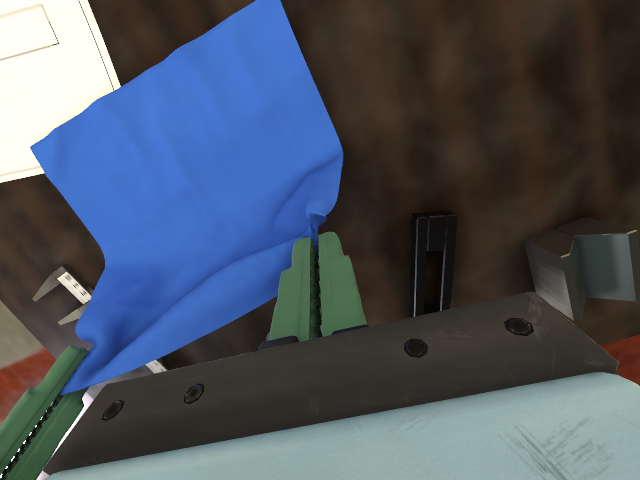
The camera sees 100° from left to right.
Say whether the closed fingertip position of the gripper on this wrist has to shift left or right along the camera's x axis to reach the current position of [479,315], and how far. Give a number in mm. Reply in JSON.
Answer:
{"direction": "right", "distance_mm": 36}

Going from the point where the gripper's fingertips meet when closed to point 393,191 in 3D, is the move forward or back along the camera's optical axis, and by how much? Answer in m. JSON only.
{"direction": "forward", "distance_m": 0.069}

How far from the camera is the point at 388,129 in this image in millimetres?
207

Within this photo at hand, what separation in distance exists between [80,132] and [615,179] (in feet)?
1.410

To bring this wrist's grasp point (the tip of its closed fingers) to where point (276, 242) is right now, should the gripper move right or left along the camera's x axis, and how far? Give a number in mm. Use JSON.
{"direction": "left", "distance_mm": 31}

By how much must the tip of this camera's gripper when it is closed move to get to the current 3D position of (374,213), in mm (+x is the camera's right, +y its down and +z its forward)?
(47, -29, 75)

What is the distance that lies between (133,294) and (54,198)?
4.67 inches

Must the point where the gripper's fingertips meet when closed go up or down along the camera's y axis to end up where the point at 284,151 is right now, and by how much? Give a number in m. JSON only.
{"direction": "up", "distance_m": 0.077}

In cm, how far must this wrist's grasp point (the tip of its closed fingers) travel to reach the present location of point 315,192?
3.3

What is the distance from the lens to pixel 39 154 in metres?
0.220

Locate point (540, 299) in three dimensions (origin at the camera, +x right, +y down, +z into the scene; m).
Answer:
(0.048, 0.013, 0.058)

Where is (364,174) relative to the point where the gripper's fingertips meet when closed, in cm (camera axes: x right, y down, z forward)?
(3.7, -6.0, 6.5)

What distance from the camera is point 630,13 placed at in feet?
0.584

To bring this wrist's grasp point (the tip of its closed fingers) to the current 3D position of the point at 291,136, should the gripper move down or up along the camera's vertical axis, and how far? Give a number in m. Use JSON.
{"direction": "up", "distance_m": 0.087}

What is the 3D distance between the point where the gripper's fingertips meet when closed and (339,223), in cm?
8.4

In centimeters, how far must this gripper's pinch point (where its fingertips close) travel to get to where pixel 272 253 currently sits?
3.0

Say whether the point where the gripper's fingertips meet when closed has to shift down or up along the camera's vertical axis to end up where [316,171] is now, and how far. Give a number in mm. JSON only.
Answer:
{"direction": "up", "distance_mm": 56}

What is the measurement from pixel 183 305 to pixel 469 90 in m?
0.254

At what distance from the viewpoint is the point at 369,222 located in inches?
9.09

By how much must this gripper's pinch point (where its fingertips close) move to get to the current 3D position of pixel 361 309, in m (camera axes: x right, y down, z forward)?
(0.014, 0.017, -0.065)
